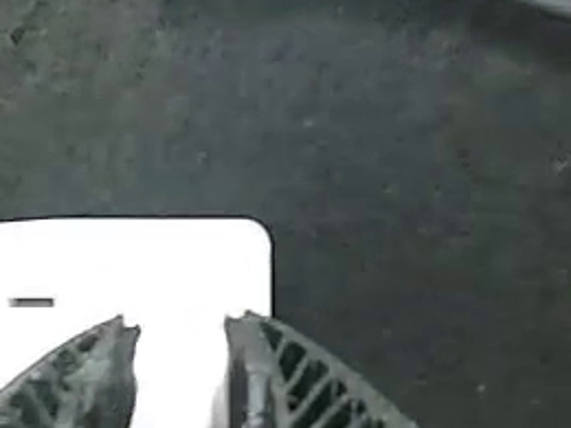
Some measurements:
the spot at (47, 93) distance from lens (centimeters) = 14
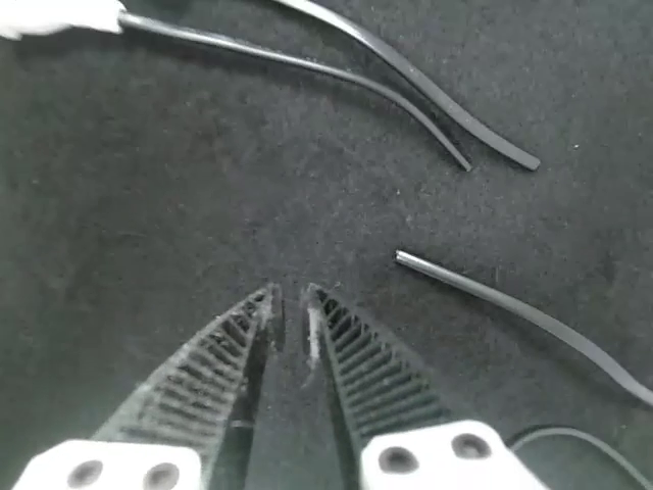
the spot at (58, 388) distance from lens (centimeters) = 16
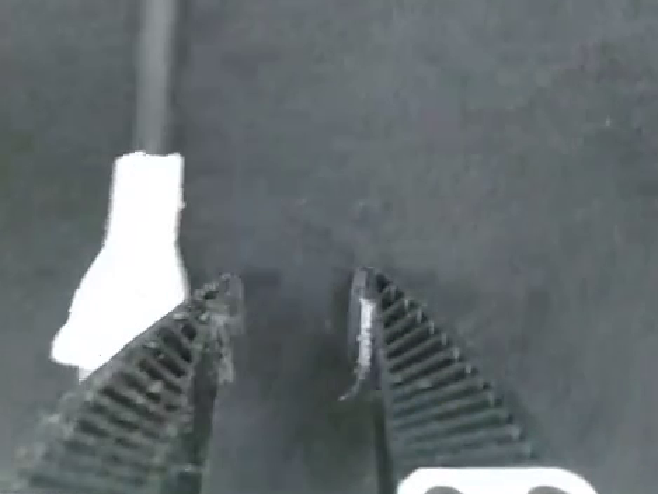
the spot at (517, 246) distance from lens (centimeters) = 13
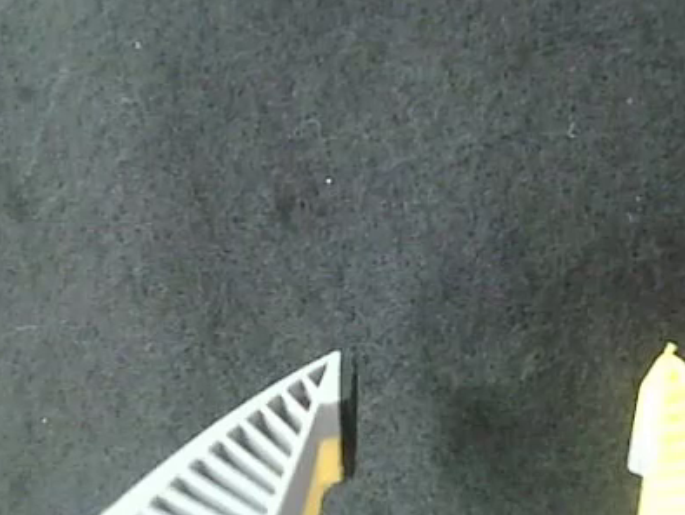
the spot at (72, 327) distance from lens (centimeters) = 16
